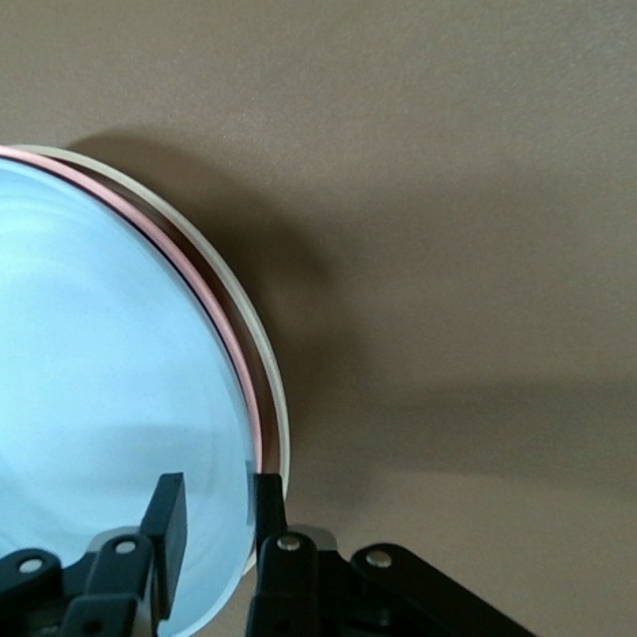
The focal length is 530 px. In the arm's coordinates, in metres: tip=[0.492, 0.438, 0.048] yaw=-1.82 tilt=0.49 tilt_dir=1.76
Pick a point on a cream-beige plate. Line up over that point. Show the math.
Cream-beige plate: at (272, 382)
Spot straight below the gripper: (242, 474)
Error right in the picture ≈ 0.009 m
Error up in the picture ≈ 0.034 m
Picture right, in the arm's axes = (cos(yaw), sin(yaw)) = (cos(-1.82), sin(-1.82)) = (-0.247, -0.969)
Picture up, in the arm's axes = (-sin(yaw), cos(yaw)) = (0.969, -0.247)
Move = error right × picture right + error up × picture up = 0.009 × (-0.247, -0.969) + 0.034 × (0.969, -0.247) = (0.031, -0.017) m
Goal = tip + move = (0.492, 0.438) + (0.031, -0.017) = (0.523, 0.421) m
Distance to move = √(0.031² + (-0.017)²) = 0.035 m
Lined up to begin with (within 0.02 m)? 0.035 ≥ 0.02, so no
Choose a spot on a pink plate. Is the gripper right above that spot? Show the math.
Pink plate: at (210, 304)
Spot straight below the gripper: (242, 474)
Error right in the picture ≈ -0.003 m
Error up in the picture ≈ 0.062 m
Picture right, in the arm's axes = (cos(yaw), sin(yaw)) = (cos(-1.82), sin(-1.82)) = (-0.247, -0.969)
Picture up, in the arm's axes = (-sin(yaw), cos(yaw)) = (0.969, -0.247)
Move = error right × picture right + error up × picture up = -0.003 × (-0.247, -0.969) + 0.062 × (0.969, -0.247) = (0.061, -0.012) m
Goal = tip + move = (0.492, 0.438) + (0.061, -0.012) = (0.553, 0.426) m
Distance to move = √(0.061² + (-0.012)²) = 0.062 m
Lined up (within 0.02 m)? 0.062 ≥ 0.02, so no
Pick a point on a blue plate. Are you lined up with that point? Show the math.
Blue plate: at (32, 378)
Spot straight below the gripper: (242, 474)
Error right in the picture ≈ -0.095 m
Error up in the picture ≈ 0.016 m
Picture right, in the arm's axes = (cos(yaw), sin(yaw)) = (cos(-1.82), sin(-1.82)) = (-0.247, -0.969)
Picture up, in the arm's axes = (-sin(yaw), cos(yaw)) = (0.969, -0.247)
Move = error right × picture right + error up × picture up = -0.095 × (-0.247, -0.969) + 0.016 × (0.969, -0.247) = (0.039, 0.088) m
Goal = tip + move = (0.492, 0.438) + (0.039, 0.088) = (0.531, 0.526) m
Distance to move = √(0.039² + 0.088²) = 0.096 m
Lined up (within 0.02 m)? 0.096 ≥ 0.02, so no
